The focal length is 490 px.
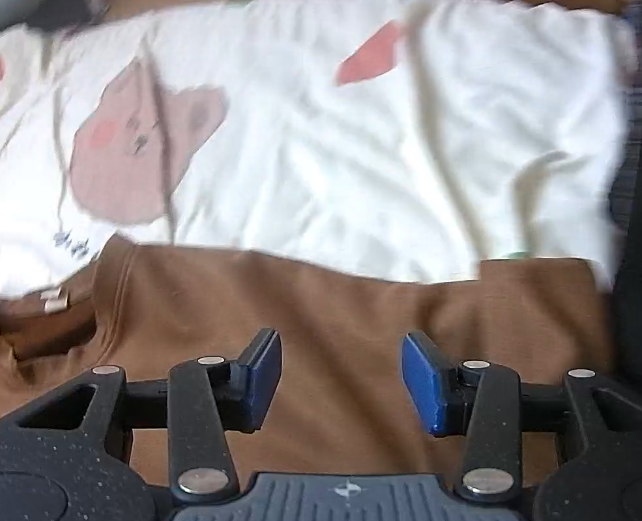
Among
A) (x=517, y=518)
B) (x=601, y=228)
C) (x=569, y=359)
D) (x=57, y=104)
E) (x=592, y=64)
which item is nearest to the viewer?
(x=517, y=518)

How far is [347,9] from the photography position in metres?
0.405

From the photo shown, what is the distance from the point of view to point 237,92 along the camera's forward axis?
0.388m

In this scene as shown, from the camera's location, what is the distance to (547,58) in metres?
0.300

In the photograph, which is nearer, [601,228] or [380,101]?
[601,228]

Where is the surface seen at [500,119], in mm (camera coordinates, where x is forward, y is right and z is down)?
(292, 117, -92)

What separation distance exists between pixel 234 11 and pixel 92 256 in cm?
30.0

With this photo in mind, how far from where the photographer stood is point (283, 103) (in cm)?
36.3

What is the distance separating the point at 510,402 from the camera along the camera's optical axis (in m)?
0.075

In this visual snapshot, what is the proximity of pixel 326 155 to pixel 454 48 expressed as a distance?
0.133 metres

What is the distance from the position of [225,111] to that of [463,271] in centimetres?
23.8

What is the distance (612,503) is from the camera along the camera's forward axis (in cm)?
4.6

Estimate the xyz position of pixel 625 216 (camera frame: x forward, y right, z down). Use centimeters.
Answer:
(16.9, 12.4, -1.6)

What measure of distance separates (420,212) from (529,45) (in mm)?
165

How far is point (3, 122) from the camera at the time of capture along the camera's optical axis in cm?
50.6

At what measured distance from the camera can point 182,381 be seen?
8.4 centimetres

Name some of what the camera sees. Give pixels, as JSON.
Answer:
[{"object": "brown T-shirt", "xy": [356, 319]}]

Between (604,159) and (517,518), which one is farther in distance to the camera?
(604,159)
